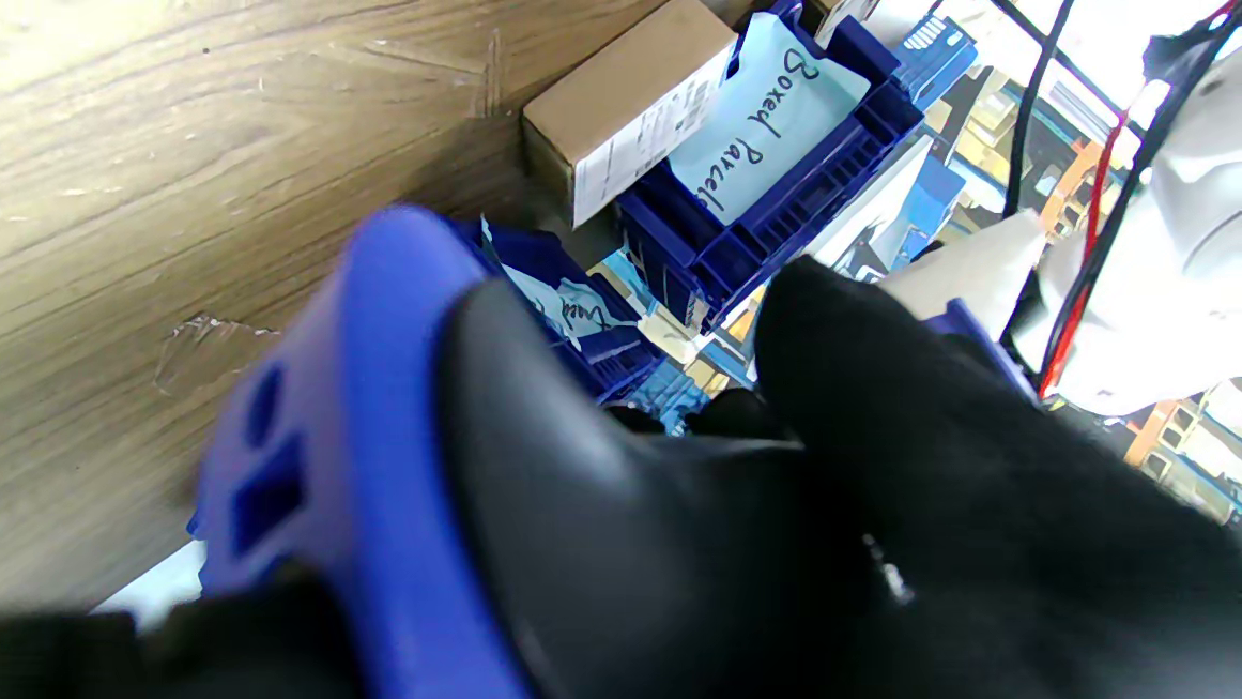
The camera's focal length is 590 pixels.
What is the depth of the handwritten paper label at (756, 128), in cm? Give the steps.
Actual size ≈ 12.9 cm
Opposite edges: (702, 204), (810, 53)
Size in the image = √((810 − 702)² + (204 − 53)²) = 186 px
Depth = focal length × actual size ÷ size in the image = 590 × 12.9 ÷ 186 = 40.9 cm
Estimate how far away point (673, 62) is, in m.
0.323
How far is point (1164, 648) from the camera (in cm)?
4.7
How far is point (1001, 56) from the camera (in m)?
1.114
